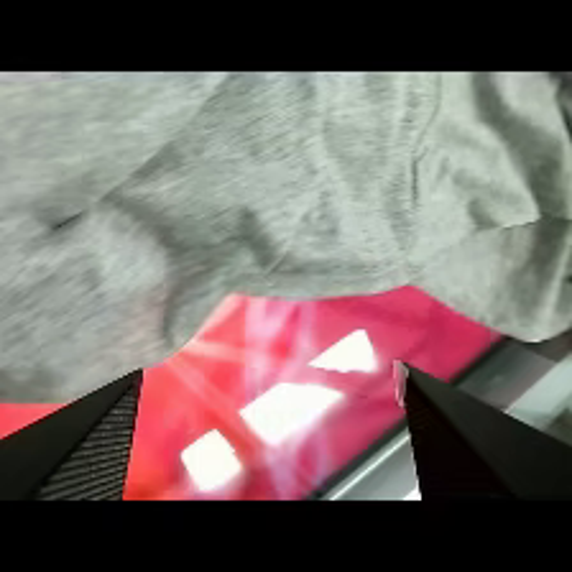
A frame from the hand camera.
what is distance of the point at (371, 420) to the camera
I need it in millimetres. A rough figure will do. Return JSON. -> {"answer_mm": 365}
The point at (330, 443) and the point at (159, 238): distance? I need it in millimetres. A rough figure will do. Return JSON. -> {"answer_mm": 182}
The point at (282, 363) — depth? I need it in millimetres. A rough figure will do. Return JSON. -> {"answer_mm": 304}
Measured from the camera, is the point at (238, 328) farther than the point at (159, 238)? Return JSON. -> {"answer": true}
